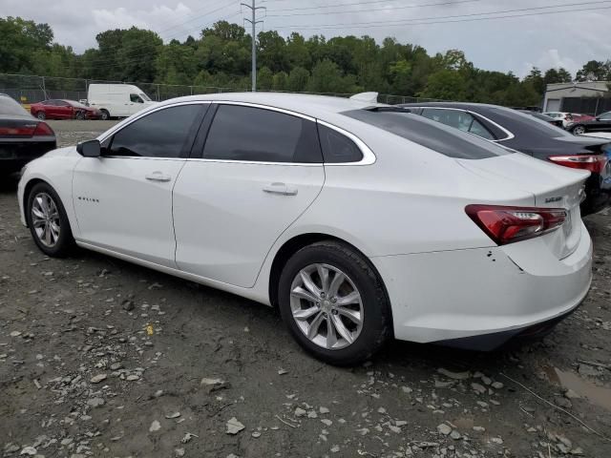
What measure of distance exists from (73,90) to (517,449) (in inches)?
1651

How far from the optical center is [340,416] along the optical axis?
2.55 m

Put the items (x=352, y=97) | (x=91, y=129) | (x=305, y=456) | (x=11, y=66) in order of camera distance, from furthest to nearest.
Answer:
1. (x=11, y=66)
2. (x=91, y=129)
3. (x=352, y=97)
4. (x=305, y=456)

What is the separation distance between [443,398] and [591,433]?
701mm

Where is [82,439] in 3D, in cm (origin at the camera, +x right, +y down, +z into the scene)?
(-102, 96, 234)

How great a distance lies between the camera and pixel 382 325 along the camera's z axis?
2721 millimetres

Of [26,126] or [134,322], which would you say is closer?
[134,322]

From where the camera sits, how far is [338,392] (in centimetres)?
274

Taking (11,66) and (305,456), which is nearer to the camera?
(305,456)

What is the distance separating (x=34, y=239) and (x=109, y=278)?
1142 millimetres

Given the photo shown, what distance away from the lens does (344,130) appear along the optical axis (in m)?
2.98

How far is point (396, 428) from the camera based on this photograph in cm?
247

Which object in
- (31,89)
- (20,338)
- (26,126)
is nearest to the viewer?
(20,338)

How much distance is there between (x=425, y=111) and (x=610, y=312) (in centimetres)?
377

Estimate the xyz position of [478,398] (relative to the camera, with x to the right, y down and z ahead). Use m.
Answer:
(0.93, 0.91, 2.75)

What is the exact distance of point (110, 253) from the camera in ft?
13.6

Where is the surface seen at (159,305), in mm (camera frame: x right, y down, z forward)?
(-1074, 567, 3787)

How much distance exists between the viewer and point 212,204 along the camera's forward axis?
10.9ft

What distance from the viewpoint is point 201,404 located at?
8.62 feet

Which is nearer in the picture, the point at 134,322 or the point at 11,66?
the point at 134,322

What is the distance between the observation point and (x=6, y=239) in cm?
532

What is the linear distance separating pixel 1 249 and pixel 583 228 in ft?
16.4

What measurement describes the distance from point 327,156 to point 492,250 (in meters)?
1.07
